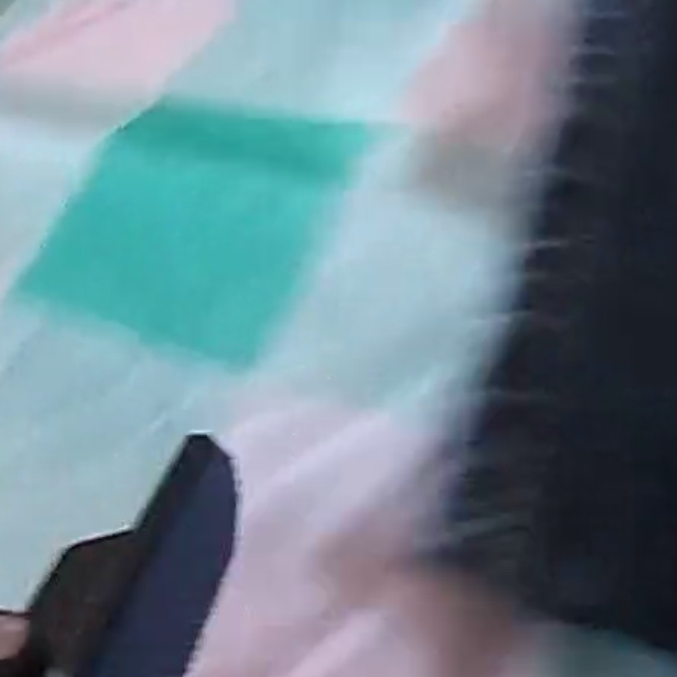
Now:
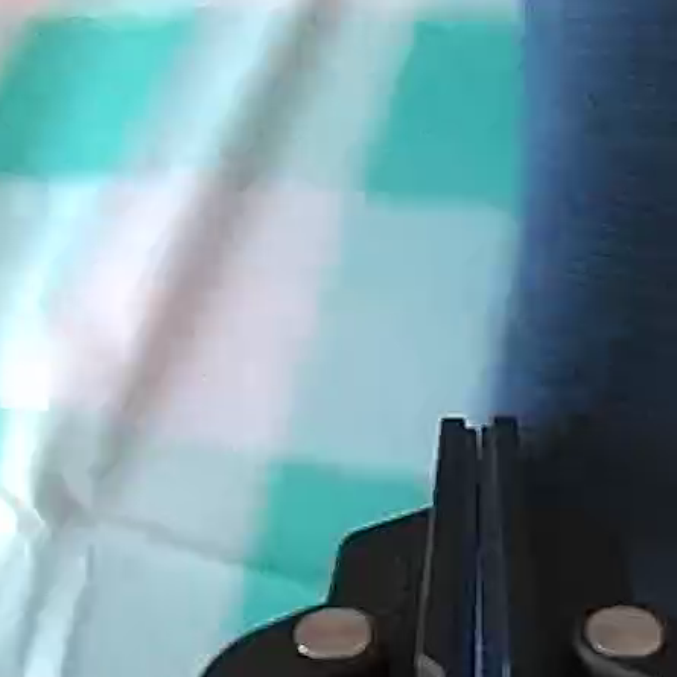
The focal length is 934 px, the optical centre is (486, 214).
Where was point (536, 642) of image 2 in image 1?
on the gripper
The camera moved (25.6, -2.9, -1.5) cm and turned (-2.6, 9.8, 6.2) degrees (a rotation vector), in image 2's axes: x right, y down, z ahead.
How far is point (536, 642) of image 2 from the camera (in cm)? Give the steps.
Same point in image 1: it moves with the camera, so can't triangulate
Estimated depth: about 7.9 cm
